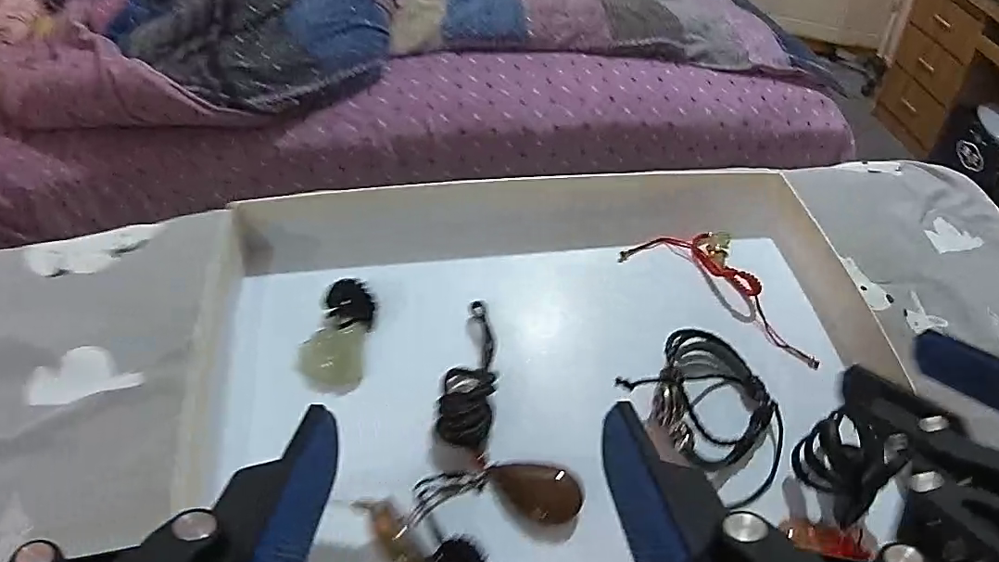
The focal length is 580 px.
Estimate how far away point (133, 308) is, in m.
0.280
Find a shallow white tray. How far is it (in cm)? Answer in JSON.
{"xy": [583, 317], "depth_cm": 28.3}
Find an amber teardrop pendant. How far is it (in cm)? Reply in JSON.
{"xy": [541, 493], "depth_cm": 21.3}
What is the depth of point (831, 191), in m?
0.362
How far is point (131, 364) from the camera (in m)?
0.256
